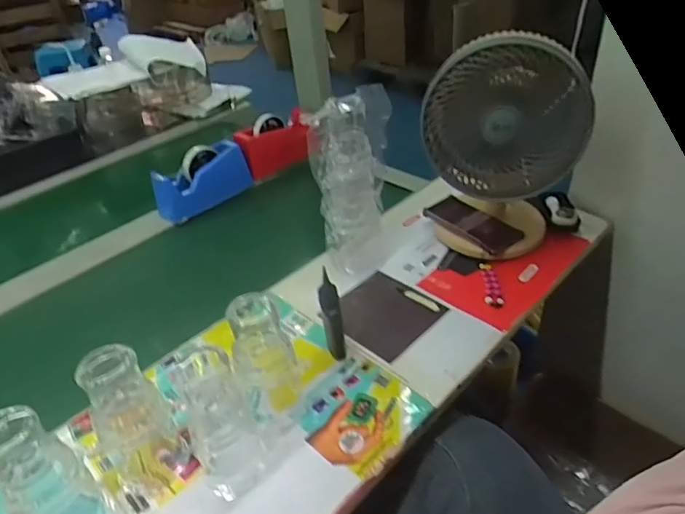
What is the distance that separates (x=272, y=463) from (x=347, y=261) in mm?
332

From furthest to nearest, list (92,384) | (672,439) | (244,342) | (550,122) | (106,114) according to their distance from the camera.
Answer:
(106,114)
(672,439)
(550,122)
(244,342)
(92,384)

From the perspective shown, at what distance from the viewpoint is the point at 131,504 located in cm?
55.5

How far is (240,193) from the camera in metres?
1.044

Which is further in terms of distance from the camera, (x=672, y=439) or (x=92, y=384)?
(x=672, y=439)

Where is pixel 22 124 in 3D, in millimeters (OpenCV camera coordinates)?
(-758, -315, 1199)

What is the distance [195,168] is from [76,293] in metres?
0.320

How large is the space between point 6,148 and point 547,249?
1192mm

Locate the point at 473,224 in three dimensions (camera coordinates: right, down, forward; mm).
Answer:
(218, -54, 843)

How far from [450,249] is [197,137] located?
96.2 centimetres

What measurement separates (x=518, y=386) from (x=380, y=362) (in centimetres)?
62.7

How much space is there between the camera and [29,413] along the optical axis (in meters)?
0.446

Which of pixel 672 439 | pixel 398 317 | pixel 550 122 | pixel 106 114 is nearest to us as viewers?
pixel 550 122

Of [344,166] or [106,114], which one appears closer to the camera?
[344,166]

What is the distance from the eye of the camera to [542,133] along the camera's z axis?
2.490 feet

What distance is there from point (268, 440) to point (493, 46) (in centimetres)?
56.4

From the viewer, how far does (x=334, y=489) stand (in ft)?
1.841

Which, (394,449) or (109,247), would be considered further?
(109,247)

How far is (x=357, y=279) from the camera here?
823 millimetres

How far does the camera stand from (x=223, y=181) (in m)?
1.015

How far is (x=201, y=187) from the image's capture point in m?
0.996

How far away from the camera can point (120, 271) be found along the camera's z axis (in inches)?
36.88

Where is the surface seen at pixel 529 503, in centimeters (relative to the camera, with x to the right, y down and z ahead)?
(19.4, 25.5, 52.3)
